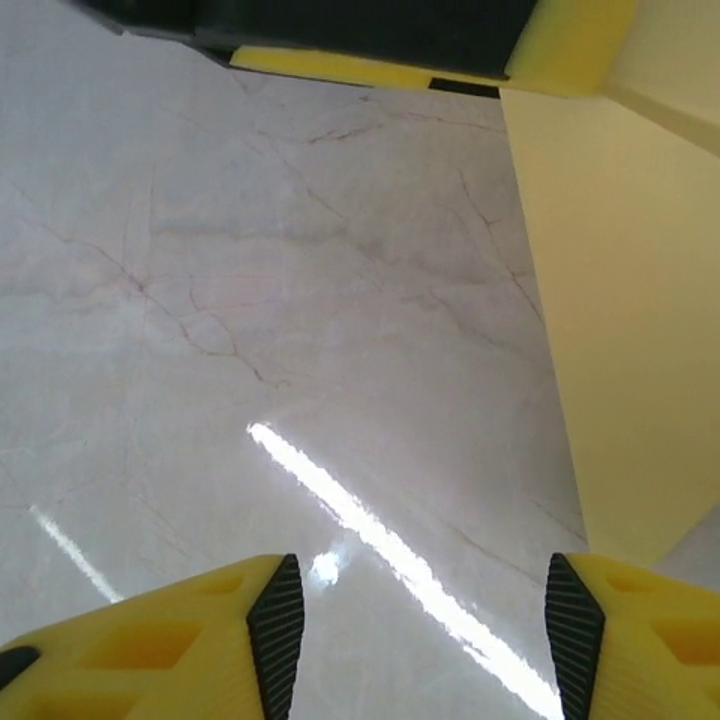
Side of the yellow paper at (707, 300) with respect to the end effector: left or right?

Right

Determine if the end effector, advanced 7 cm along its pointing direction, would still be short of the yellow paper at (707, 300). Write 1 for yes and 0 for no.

0

